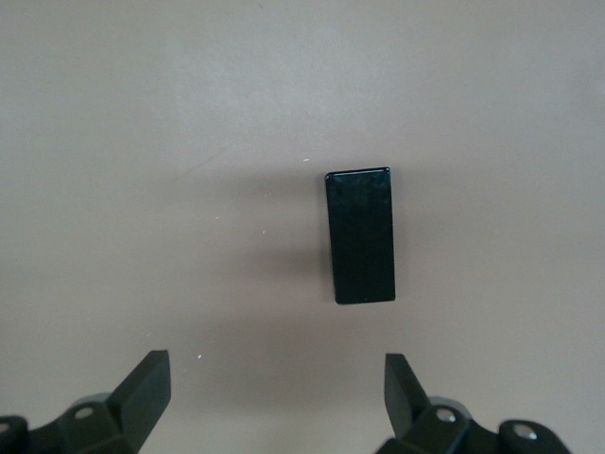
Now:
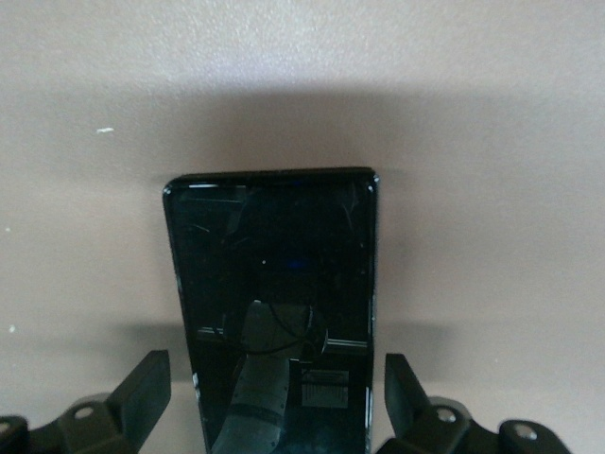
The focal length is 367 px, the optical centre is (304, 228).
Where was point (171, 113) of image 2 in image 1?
[325, 153]
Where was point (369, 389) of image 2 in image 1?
[391, 242]
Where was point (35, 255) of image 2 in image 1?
[276, 202]
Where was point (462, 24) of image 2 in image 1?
[409, 123]
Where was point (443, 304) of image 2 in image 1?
[415, 212]
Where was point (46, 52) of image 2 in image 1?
[291, 138]
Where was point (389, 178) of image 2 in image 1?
[392, 169]
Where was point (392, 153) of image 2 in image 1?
[393, 161]
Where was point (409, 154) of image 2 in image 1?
[398, 161]
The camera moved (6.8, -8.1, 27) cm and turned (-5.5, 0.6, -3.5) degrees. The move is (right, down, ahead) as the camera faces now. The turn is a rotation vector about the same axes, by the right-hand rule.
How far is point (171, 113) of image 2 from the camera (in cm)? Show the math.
Match in image 1: (325, 153)
Lens distortion: small
With the camera's turn undone = (325, 153) rotated by (5.5, -0.6, 3.5) degrees = (327, 117)
Parallax in x = 327 − 171 = 156 px
Pixels from centre = 327 − 304 = 23 px
Depth = (focal length × move right − pixels from centre × move ahead) / parallax = (367 × 6.8 − 23 × 27) / 156 = (2495.6 − 621) / 156 = 1874.6 / 156 = 12.0 cm
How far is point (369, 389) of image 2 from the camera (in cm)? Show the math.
Match in image 1: (391, 242)
Lens distortion: small
With the camera's turn undone = (391, 242) rotated by (5.5, -0.6, 3.5) degrees = (387, 212)
Parallax in y = 212 − 389 = -177 px
Pixels from centre = 212 − 228 = -16 px
Depth = (focal length × move down − pixels from centre × move ahead) / parallax = (367 × (-8.1) − (-16) × 27) / (-177) = (-2972.7 − (-432)) / (-177) = -2540.7 / (-177) = 14.4 cm
